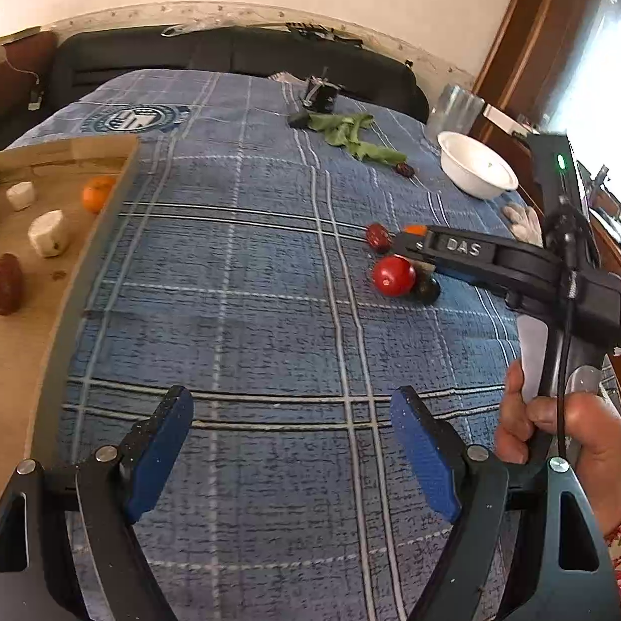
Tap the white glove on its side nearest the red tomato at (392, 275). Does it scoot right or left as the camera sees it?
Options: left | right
right
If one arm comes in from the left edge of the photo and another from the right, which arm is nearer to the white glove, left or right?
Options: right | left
right
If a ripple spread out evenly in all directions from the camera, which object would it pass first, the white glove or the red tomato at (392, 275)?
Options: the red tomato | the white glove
the red tomato
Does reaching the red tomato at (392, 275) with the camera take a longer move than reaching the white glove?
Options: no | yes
no
